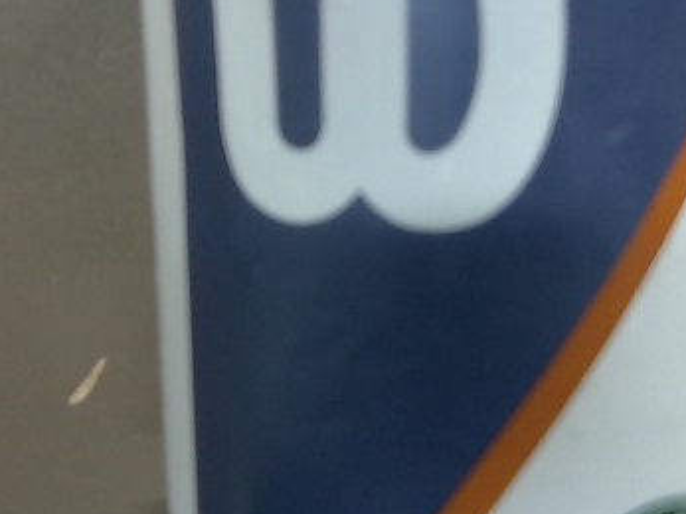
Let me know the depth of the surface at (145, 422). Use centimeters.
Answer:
16.0 centimeters
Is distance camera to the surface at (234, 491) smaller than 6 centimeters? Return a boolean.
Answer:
false
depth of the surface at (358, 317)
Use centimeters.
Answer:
8.4 centimeters
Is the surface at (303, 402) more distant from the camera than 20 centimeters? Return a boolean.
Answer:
false
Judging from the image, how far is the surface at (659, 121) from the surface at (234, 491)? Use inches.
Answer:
2.2 inches
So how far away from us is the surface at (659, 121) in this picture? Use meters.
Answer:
0.083 meters
